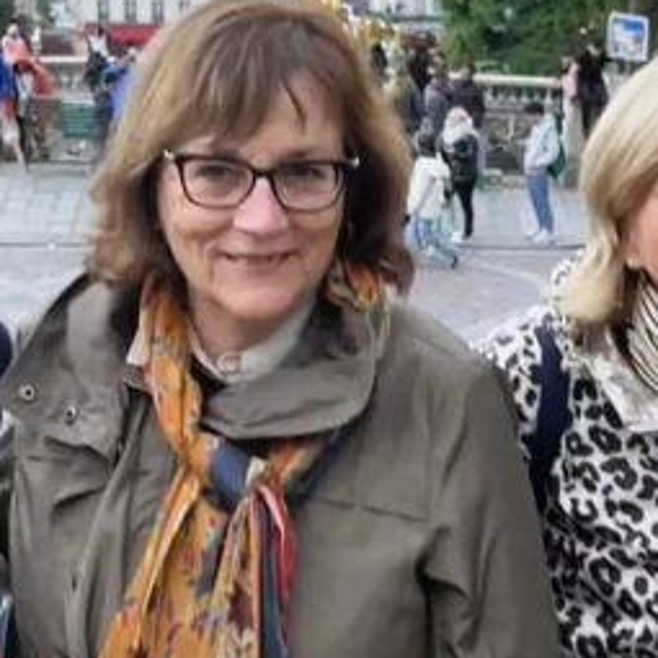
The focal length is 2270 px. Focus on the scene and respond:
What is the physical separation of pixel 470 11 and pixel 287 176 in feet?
156

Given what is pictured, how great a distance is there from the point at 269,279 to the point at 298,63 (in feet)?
0.75

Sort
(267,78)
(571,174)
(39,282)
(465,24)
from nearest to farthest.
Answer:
1. (267,78)
2. (39,282)
3. (571,174)
4. (465,24)

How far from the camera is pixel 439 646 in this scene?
239 centimetres

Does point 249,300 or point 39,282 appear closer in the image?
point 249,300

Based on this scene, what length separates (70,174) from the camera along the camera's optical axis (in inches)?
723

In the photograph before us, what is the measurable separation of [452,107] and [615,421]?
1473 cm

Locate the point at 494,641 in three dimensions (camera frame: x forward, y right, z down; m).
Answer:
(2.36, 0.17, 0.33)

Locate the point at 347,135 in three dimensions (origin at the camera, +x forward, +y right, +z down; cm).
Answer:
(241, 2, -20)

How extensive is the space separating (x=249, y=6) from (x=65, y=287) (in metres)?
0.39

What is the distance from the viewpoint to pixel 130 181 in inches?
95.7

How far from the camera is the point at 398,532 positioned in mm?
2354

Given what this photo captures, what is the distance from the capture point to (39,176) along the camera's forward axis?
18.2 meters

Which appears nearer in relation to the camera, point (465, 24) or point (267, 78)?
point (267, 78)

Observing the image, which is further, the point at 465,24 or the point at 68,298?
the point at 465,24

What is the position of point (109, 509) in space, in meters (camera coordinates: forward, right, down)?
(2.40, -0.23, 0.19)

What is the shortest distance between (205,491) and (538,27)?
47.3 metres

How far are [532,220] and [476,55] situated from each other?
3377cm

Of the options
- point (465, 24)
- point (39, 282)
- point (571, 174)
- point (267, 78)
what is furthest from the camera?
point (465, 24)

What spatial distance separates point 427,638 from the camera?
2393mm

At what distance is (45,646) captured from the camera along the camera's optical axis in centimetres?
246

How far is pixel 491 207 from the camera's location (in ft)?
55.3

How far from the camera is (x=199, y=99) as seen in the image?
7.70 feet
